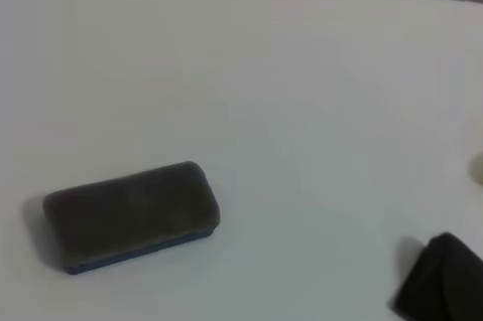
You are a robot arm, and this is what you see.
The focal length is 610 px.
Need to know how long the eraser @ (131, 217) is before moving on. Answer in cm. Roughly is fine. 11 cm.
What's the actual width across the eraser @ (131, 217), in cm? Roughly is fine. 6 cm.
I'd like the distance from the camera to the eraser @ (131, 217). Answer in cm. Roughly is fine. 41 cm.
